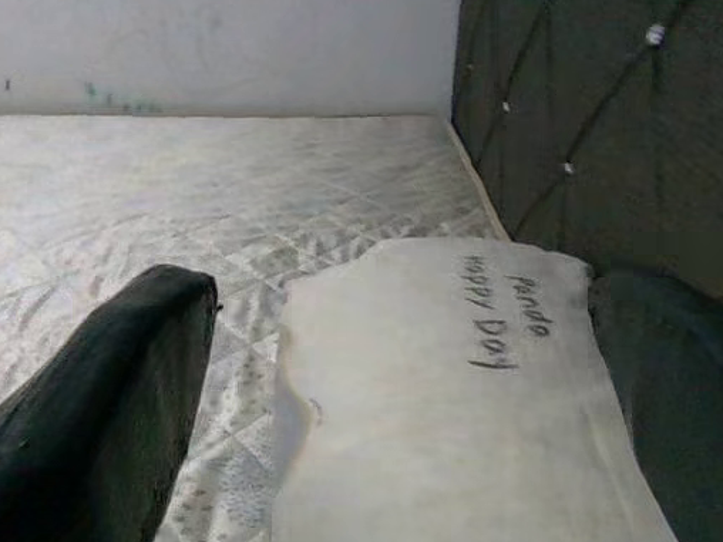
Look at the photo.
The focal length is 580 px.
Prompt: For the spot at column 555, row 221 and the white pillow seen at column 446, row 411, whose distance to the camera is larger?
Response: The spot at column 555, row 221

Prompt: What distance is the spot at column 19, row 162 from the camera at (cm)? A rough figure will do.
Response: 109 cm

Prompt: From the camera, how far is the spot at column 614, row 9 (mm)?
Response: 533 mm

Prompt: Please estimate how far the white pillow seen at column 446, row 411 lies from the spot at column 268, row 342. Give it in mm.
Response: 344 mm

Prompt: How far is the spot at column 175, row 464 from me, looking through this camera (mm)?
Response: 88 mm

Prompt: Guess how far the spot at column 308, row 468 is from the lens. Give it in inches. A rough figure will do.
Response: 15 in

